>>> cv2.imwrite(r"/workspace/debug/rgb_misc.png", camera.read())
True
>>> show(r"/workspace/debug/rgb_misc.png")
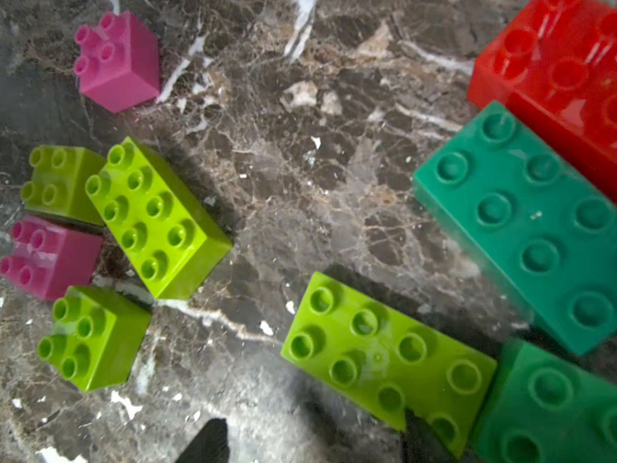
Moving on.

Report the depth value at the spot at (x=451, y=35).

approx. 125 mm

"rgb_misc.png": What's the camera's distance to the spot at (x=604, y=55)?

approx. 89 mm

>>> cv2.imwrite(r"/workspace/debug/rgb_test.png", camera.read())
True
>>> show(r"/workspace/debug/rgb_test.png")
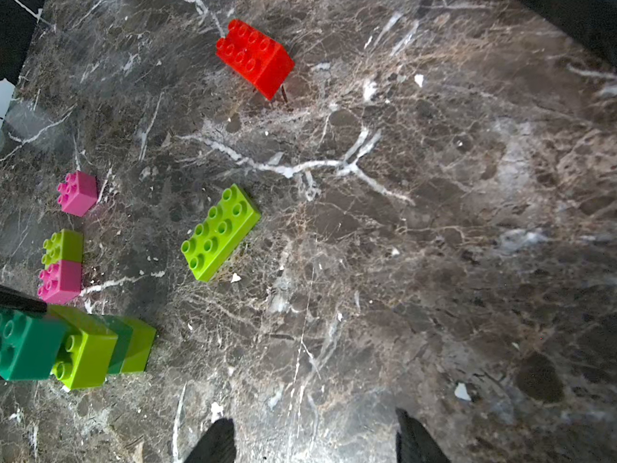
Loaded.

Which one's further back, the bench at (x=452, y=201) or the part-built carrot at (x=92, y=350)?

the part-built carrot

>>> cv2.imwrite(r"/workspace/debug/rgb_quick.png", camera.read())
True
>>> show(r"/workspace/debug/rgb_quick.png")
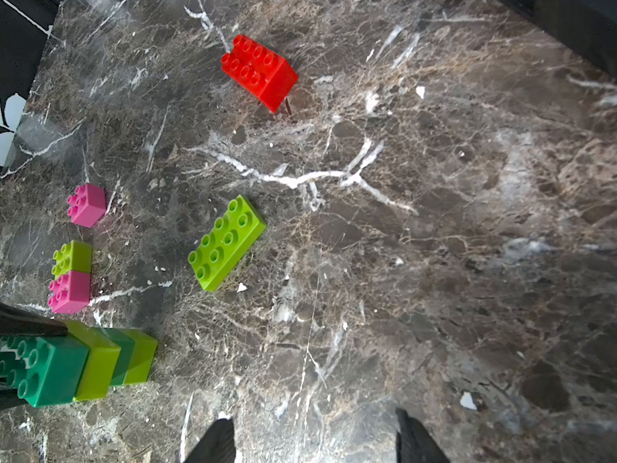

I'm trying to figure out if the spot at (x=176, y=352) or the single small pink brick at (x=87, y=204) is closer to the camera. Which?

the spot at (x=176, y=352)

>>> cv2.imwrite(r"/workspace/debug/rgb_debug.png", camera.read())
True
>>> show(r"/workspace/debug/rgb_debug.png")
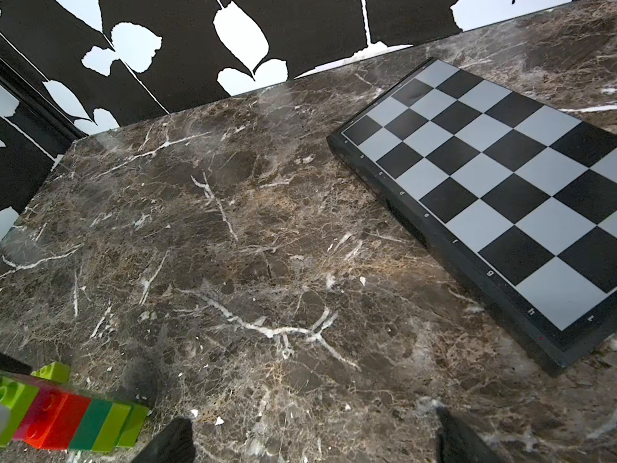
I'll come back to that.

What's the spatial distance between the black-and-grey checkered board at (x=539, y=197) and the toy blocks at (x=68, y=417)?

approx. 370 mm

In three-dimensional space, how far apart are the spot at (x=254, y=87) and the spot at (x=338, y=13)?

approx. 193 mm

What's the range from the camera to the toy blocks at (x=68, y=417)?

approx. 225 mm

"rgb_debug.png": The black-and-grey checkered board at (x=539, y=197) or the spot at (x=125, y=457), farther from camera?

the spot at (x=125, y=457)

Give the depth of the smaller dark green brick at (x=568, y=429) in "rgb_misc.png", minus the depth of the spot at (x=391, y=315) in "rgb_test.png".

-86 mm

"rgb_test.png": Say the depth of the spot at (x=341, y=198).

approx. 196 mm

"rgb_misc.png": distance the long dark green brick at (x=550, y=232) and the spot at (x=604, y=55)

approx. 48 mm

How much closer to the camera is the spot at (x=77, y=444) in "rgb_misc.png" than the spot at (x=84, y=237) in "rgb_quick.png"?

216 mm

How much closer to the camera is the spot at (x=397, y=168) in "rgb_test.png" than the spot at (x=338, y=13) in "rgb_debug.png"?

283 mm

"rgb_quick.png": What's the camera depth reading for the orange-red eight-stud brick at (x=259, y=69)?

approx. 247 mm

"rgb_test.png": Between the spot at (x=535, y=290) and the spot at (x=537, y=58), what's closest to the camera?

the spot at (x=535, y=290)

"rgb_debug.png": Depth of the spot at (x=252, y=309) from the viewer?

approx. 308 mm

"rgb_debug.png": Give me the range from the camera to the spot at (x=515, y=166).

approx. 247 mm

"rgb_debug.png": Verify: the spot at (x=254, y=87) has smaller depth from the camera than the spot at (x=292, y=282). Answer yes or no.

no

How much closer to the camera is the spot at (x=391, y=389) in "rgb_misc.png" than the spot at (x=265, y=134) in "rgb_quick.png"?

158 mm

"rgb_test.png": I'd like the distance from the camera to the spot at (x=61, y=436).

approx. 275 mm

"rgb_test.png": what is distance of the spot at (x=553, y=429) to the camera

approx. 120 mm

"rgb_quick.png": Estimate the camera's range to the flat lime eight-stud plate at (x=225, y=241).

approx. 229 mm

